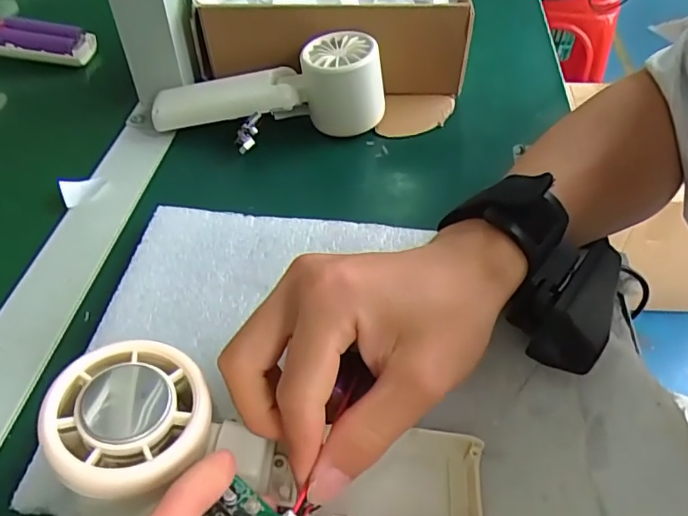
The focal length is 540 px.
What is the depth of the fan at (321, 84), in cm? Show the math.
Endpoints: (155, 97), (385, 97)
Real size ≈ 16.6 cm
Size in the image = 385 − 155 = 230 px
Distance = focal length × real size / size in the image = 540 × 16.6 / 230 = 39.0 cm
